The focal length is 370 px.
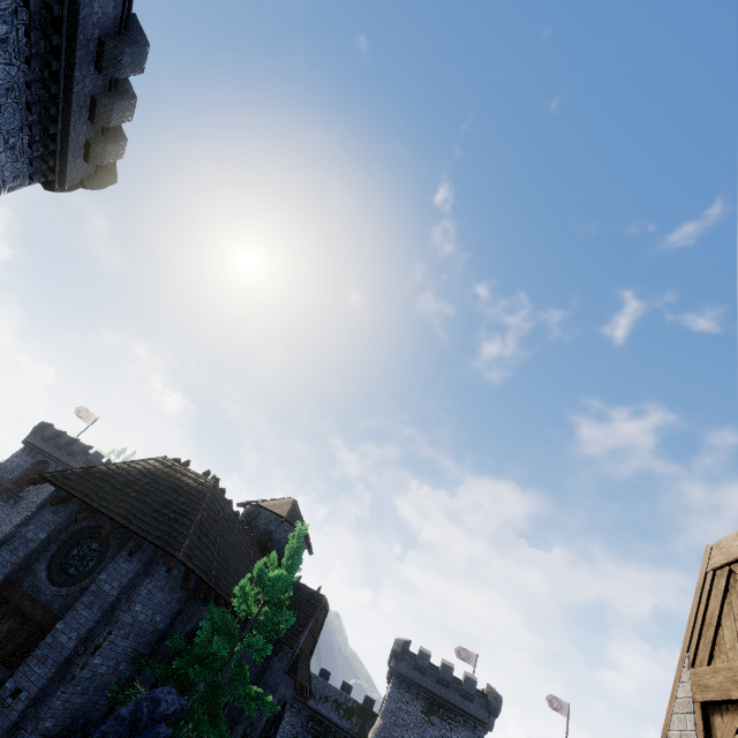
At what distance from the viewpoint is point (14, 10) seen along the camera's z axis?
10.9 metres

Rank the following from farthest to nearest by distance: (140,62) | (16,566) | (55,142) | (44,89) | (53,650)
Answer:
(55,142) → (140,62) → (44,89) → (16,566) → (53,650)

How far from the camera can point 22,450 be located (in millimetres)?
45875

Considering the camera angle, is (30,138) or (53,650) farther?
(30,138)

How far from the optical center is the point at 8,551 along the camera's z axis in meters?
12.7

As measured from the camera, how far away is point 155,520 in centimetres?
1352

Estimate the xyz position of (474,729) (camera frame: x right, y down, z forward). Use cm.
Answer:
(1047, 3577, 3662)

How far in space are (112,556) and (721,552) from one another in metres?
16.4

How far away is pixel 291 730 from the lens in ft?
128

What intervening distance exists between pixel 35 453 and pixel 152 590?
47293mm

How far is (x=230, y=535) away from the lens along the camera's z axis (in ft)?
58.4

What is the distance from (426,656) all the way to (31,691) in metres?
40.2

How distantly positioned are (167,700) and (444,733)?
3939 centimetres

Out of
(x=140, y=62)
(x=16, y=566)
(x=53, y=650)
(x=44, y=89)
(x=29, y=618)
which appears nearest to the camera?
(x=53, y=650)

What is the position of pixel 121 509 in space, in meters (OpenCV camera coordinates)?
(-9.15, 5.19, 13.66)

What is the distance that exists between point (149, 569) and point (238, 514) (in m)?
7.50

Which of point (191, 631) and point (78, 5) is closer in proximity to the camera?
point (78, 5)

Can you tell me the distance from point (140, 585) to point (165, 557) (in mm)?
989

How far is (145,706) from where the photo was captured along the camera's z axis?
1042 centimetres

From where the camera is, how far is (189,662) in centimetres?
1203

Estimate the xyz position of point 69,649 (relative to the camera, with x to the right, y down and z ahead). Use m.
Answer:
(-8.76, 8.22, 10.80)

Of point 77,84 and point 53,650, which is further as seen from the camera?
point 77,84

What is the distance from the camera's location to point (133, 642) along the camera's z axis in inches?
486
